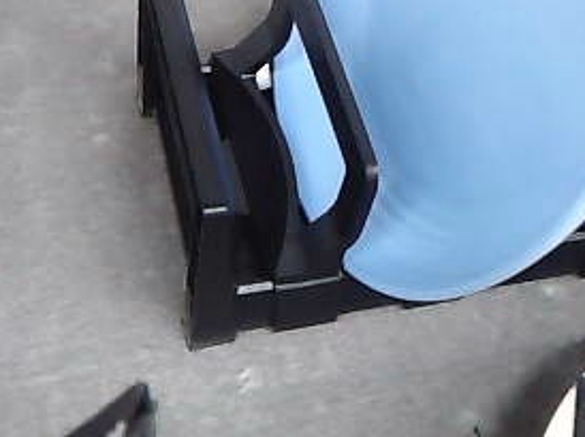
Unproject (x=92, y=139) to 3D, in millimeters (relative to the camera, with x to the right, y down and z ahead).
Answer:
(-79, -32, 394)

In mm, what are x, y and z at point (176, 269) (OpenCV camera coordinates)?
(-43, 19, 364)

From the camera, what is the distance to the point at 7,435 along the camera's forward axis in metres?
0.320

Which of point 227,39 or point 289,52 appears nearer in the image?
point 289,52

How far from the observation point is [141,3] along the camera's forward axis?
1.202ft

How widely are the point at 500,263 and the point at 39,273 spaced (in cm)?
16.9

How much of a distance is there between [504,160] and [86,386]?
0.158 m

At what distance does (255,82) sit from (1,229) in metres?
0.111

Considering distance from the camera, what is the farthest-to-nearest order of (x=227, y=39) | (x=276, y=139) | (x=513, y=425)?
(x=227, y=39), (x=276, y=139), (x=513, y=425)

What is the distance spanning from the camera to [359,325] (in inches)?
14.13

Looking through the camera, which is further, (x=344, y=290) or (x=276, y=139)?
(x=276, y=139)

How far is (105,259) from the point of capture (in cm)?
36.2

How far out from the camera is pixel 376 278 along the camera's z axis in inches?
12.92

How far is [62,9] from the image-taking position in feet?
1.424

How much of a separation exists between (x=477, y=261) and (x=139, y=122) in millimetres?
170

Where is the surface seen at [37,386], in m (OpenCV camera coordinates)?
(-0.084, 0.055, 0.331)

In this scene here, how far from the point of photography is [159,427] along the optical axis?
1.074 ft

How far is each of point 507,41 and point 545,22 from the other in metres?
0.018

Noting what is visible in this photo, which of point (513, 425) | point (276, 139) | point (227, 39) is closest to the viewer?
point (513, 425)

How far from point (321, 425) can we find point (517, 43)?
14.4 cm

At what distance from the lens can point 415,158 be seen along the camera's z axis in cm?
35.0

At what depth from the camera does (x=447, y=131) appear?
1.102ft

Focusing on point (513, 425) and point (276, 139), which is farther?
point (276, 139)
